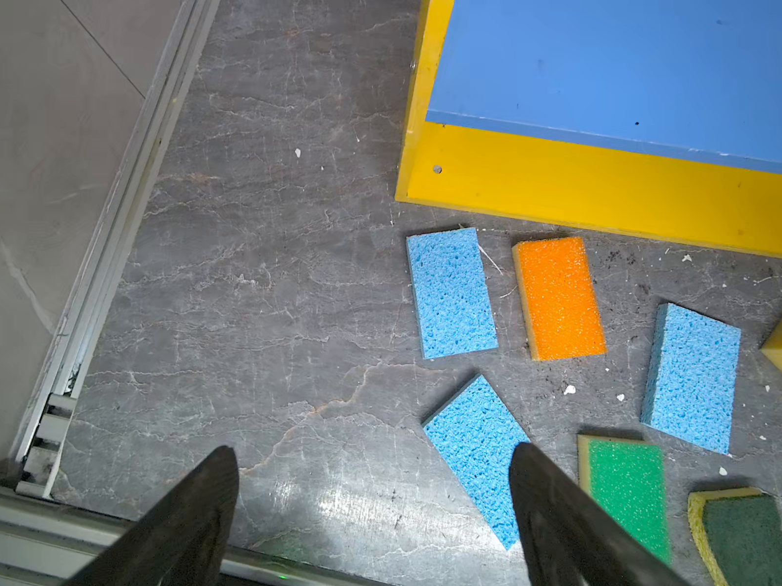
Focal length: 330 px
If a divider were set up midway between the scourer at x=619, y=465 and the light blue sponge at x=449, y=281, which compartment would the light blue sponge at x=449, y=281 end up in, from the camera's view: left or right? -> left
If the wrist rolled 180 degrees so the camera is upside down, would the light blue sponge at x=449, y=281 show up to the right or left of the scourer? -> right
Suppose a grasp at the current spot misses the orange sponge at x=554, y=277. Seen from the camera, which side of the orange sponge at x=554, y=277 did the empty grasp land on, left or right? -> left
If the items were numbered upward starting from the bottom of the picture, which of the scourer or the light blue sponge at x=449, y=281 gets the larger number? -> the light blue sponge
